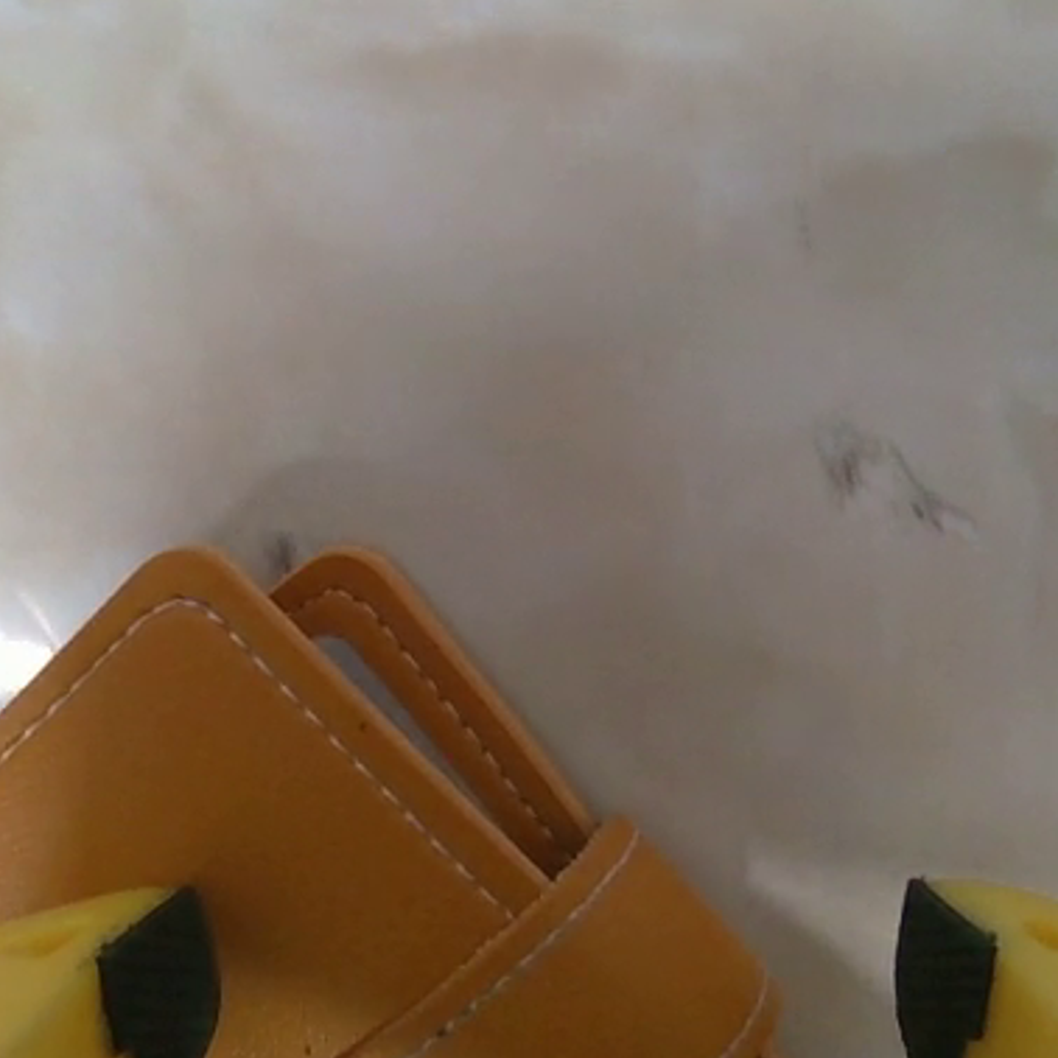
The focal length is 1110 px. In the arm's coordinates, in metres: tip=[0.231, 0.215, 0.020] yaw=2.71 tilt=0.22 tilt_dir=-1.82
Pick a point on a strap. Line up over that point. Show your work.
Strap: at (558, 958)
Spot straight below the gripper: (550, 934)
Error right in the picture: about 0.001 m
Error up in the picture: about 0.000 m
Picture right, in the arm's axes = (cos(yaw), sin(yaw)) = (cos(2.71), sin(2.71)) = (-0.908, 0.418)
Picture up, in the arm's axes = (-sin(yaw), cos(yaw)) = (-0.418, -0.908)
Move = error right * picture right + error up * picture up = 0.001 * (-0.908, 0.418) + 0.000 * (-0.418, -0.908) = (-0.001, 0.000) m
Target = tip + move = (0.231, 0.215) + (-0.001, 0.000) = (0.230, 0.215) m
Length of the move = sqrt((-0.001)^2 + 0.000^2) = 0.001 m
Already lined up (within 0.02 m)? 0.001 < 0.02, so yes
